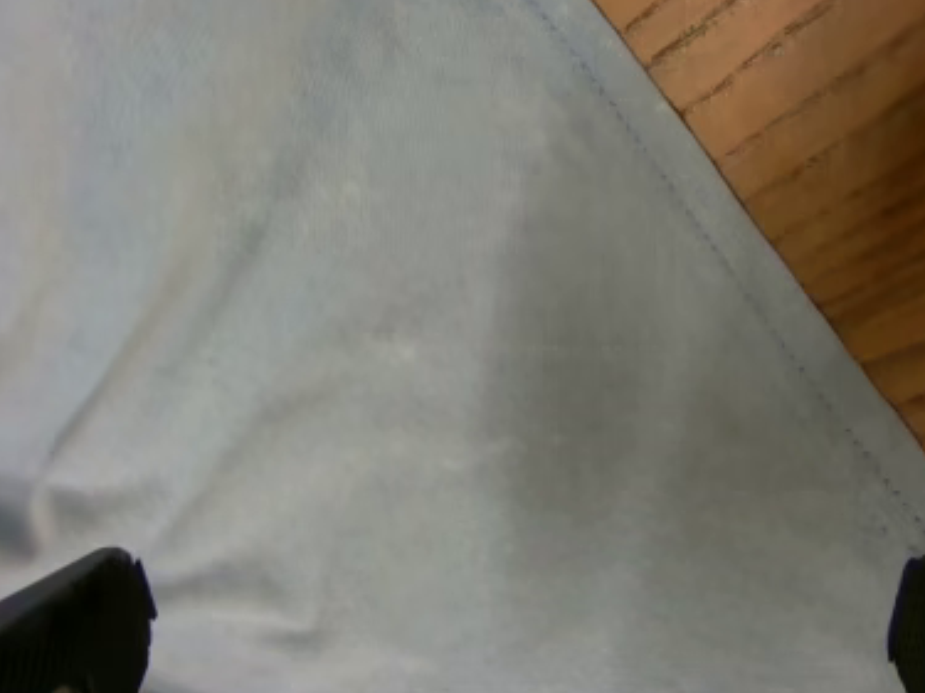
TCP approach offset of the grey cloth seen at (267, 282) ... 0.109m.
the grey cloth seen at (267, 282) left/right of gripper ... Left.
